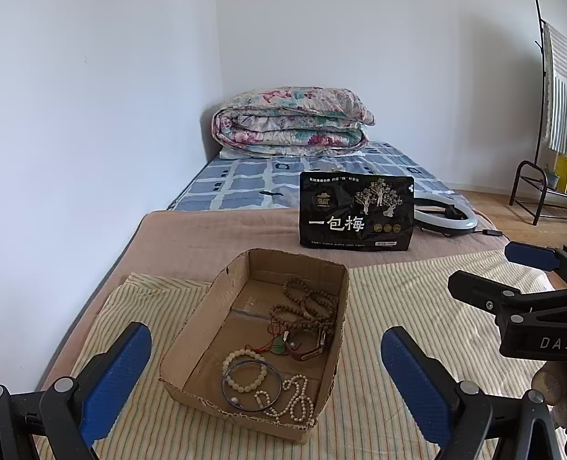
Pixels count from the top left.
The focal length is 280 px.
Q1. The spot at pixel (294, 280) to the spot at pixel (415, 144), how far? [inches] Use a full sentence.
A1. The actual distance between the spot at pixel (294, 280) and the spot at pixel (415, 144) is close to 66.2in.

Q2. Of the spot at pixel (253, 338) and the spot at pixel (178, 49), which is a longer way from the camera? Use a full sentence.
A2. Depth comparison of the spot at pixel (253, 338) and the spot at pixel (178, 49): the farther is the spot at pixel (178, 49).

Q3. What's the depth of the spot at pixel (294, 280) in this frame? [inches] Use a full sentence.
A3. The camera sees the spot at pixel (294, 280) at a depth of 17.4in.

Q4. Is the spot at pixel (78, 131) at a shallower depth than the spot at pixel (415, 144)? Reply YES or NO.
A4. YES

